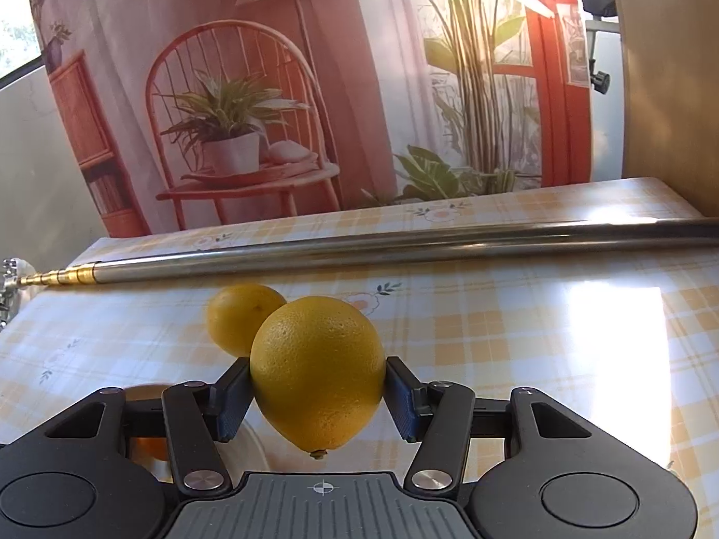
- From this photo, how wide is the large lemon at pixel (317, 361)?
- It's about 4.8 centimetres across.
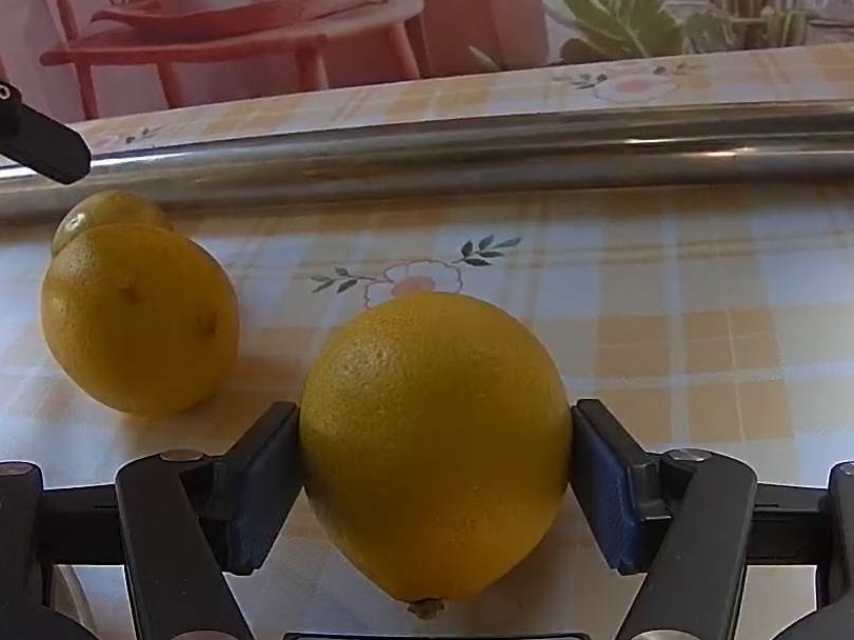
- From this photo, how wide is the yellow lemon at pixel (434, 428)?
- It's about 4.4 centimetres across.
